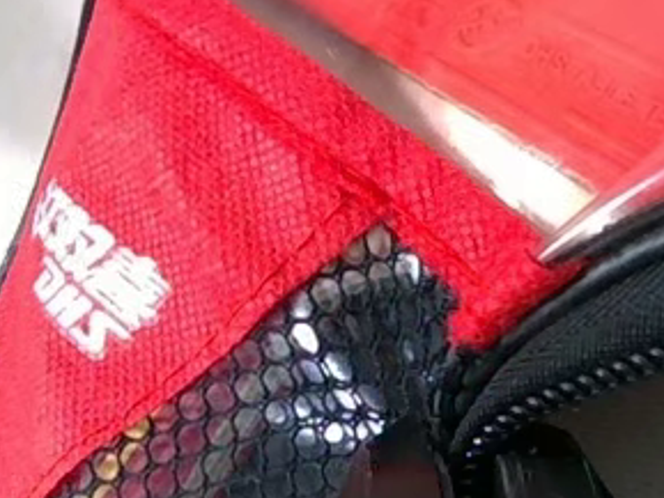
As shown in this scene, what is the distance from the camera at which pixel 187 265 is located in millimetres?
113

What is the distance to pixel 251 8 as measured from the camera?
0.138 m

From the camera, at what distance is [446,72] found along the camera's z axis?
0.117 metres

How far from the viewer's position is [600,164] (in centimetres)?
10.2

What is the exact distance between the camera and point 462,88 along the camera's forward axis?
0.115 m

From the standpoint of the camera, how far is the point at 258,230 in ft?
0.348

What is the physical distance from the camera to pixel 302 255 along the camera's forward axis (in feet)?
0.331

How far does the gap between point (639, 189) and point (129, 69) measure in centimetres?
7.4

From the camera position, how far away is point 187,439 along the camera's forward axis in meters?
0.110

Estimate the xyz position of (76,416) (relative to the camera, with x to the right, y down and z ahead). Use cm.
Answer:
(-3.4, 2.3, 12.2)

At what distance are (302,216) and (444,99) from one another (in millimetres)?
28

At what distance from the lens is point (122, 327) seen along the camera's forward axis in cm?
11.8

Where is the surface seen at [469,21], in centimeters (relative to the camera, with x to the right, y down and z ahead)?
(1.7, -2.8, 11.5)

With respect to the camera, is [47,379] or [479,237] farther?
[47,379]

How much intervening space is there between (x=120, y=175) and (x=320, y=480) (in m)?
0.051

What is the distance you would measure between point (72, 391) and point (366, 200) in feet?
0.171

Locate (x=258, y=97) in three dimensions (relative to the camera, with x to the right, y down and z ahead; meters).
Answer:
(-0.009, -0.018, 0.113)

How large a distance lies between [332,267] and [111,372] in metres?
0.038

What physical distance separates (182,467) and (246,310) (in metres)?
0.022

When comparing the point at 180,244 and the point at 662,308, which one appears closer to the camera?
the point at 662,308

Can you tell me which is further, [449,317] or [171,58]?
[171,58]
